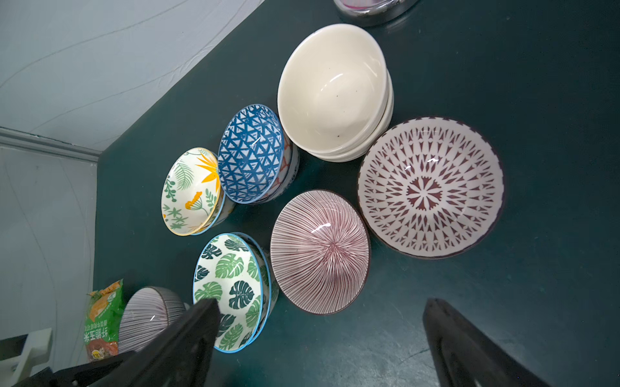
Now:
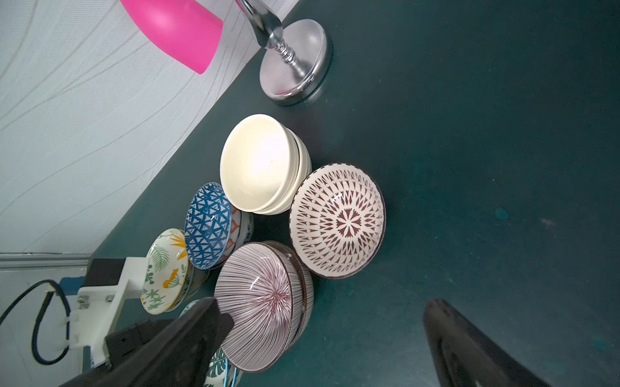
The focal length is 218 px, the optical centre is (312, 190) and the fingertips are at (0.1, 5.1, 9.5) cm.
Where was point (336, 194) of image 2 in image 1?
[417, 156]
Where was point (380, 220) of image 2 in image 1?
[485, 204]
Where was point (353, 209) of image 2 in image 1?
[434, 179]
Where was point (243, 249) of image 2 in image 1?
[310, 194]
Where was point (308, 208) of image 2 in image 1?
[379, 165]
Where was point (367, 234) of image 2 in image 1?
[449, 213]
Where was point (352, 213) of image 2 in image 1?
[431, 183]
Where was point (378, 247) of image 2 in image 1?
[482, 237]
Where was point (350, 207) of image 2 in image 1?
[430, 176]
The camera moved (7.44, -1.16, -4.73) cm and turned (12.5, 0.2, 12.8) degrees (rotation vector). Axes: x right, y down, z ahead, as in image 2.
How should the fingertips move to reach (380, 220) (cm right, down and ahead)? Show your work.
Match in image 1: (485, 204)
Lens distortion: small
With the camera's turn undone = (485, 204) rotated by (-12.5, -0.2, -12.8) degrees = (491, 213)
Disparity in x = 491 - 380 = 111 px
Pixels from centre = 491 - 312 = 179 px
Depth = (focal length × move right - pixels from centre × move ahead) / disparity = (218 × 7.44 - 179 × (-4.73)) / 111 = (1621.92 - (-846.67)) / 111 = 2468.59 / 111 = 22.2 cm
Right of the camera ≈ 7.0 cm
Down from the camera ≈ 2.9 cm
Offset = (right, down, depth) - fingertips = (7.0, 2.9, 22.2) - (0.1, 5.1, 9.5) = (6.9, -2.2, 12.7) cm
Between the fingers? no
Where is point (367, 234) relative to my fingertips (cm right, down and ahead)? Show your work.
Match in image 1: (449, 213)
Lens distortion: small
With the camera's turn undone = (449, 213) rotated by (-12.5, -0.2, -12.8) degrees = (459, 230)
Disparity in x = 459 - 367 = 92 px
Pixels from centre = 459 - 312 = 147 px
Depth = (focal length × move right - pixels from centre × move ahead) / disparity = (218 × 7.44 - 147 × (-4.73)) / 92 = (1621.92 - (-695.31)) / 92 = 2317.23 / 92 = 25.2 cm
Right of the camera ≈ 6.4 cm
Down from the camera ≈ 4.8 cm
Offset = (right, down, depth) - fingertips = (6.4, 4.8, 25.2) - (0.1, 5.1, 9.5) = (6.3, -0.3, 15.7) cm
Between the fingers? no
